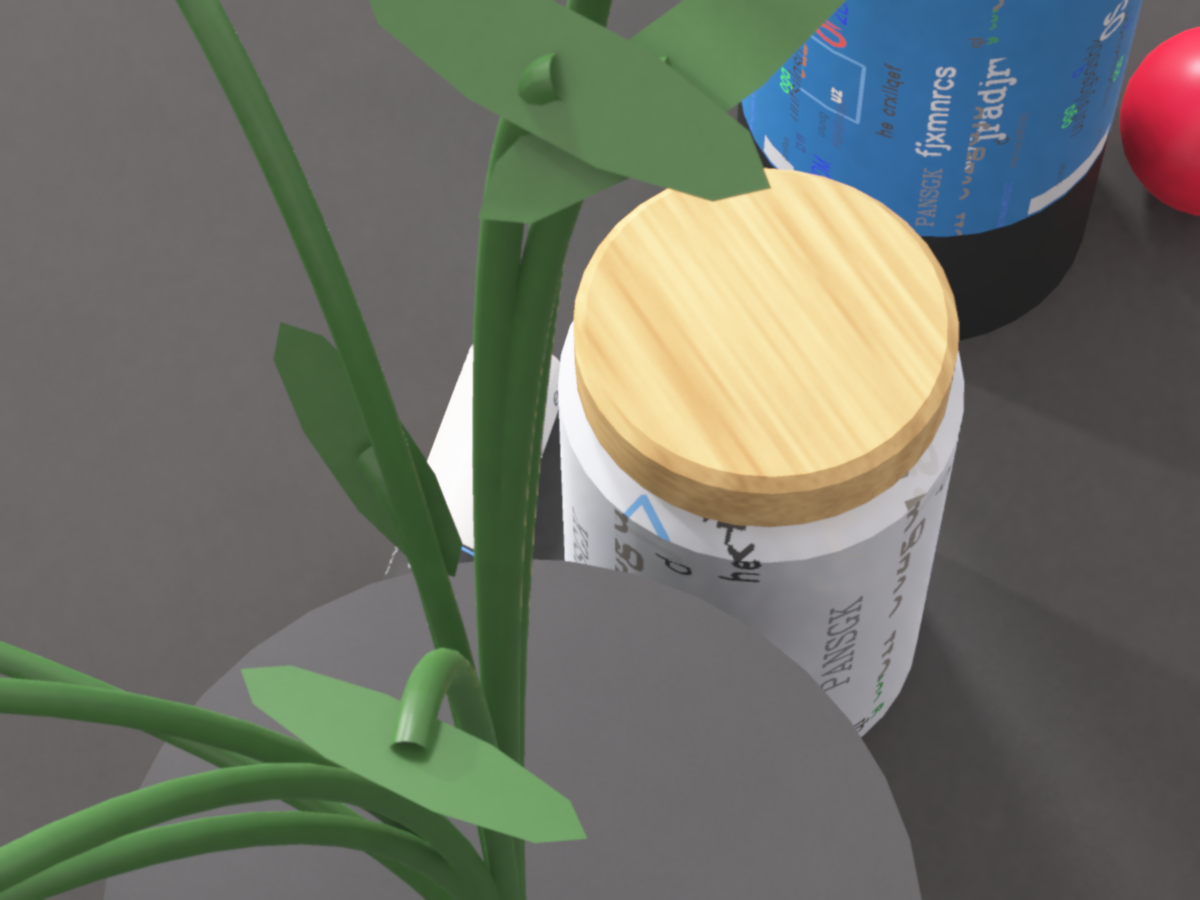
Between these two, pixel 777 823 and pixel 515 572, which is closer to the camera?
pixel 515 572

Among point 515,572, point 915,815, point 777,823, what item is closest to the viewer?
point 515,572

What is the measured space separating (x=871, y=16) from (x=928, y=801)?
0.488 ft

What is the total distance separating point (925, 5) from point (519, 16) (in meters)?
0.269

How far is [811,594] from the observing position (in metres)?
0.471

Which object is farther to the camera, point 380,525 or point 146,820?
point 380,525

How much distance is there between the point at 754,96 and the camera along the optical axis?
557 mm

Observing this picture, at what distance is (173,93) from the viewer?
0.623m

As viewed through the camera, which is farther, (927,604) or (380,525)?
(927,604)

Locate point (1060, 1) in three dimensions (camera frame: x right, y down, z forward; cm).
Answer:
(8.1, -7.9, 49.7)

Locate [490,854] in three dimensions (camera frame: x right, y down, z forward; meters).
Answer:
(-0.015, 0.054, 0.379)

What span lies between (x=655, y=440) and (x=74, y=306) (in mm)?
192

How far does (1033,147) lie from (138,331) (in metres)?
0.190

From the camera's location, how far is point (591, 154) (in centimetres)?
23.5

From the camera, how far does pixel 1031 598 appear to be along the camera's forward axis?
22.01 inches

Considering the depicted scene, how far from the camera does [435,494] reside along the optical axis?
0.333 metres

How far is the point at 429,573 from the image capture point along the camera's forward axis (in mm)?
334

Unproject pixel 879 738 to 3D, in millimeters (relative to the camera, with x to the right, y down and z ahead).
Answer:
(54, 56, 544)

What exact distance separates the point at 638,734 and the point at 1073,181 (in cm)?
18.4

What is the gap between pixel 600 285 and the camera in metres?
0.463

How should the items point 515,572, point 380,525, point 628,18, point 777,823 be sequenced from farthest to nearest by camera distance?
1. point 628,18
2. point 777,823
3. point 380,525
4. point 515,572

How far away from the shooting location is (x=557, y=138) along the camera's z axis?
236 mm
